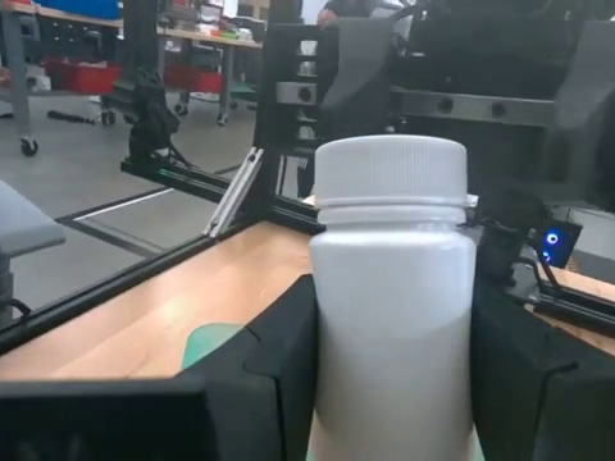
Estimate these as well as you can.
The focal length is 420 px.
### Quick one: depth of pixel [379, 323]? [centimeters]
8.2 centimeters

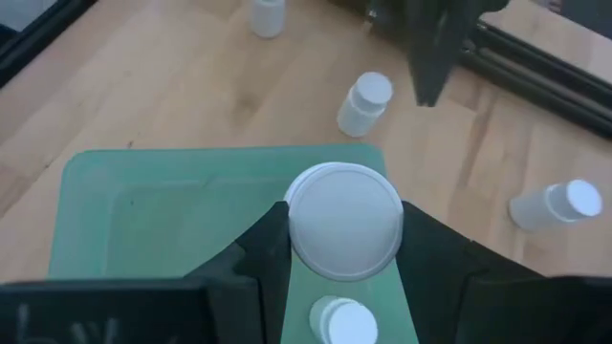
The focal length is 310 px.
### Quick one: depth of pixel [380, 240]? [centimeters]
9.6 centimeters

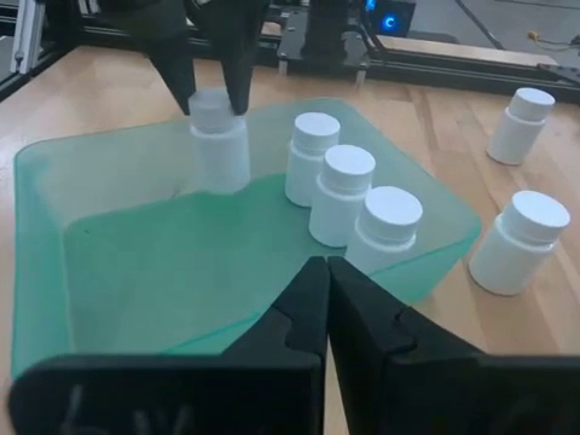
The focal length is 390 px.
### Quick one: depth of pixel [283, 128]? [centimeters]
34.6 centimeters

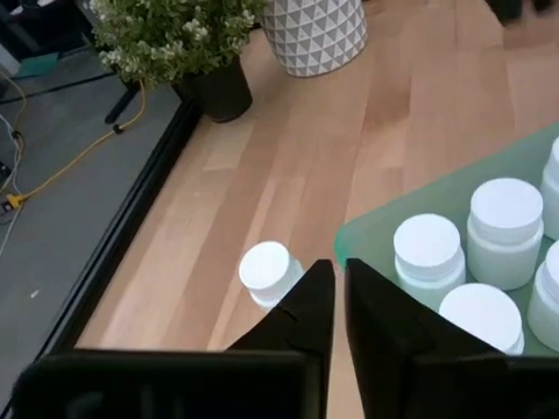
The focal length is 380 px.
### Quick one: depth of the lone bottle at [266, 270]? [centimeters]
23.5 centimeters

